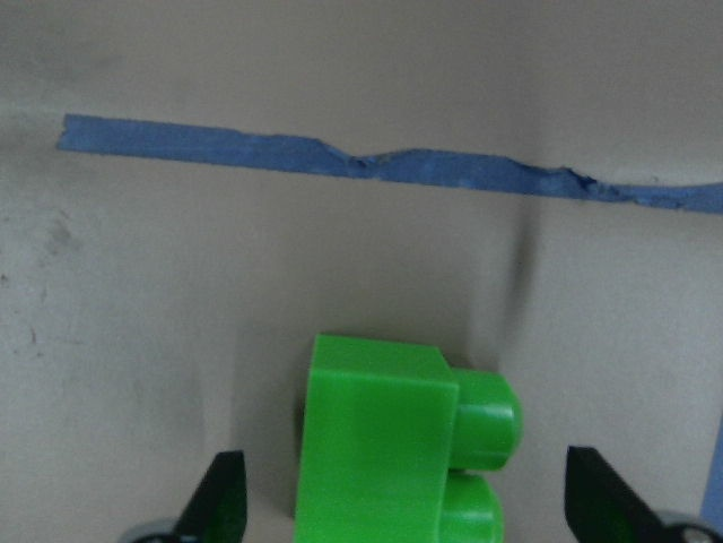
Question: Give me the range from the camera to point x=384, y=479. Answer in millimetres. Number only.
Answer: 132

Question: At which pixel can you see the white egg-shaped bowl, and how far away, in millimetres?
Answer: no white egg-shaped bowl in view

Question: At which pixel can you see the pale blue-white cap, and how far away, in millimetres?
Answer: not in view

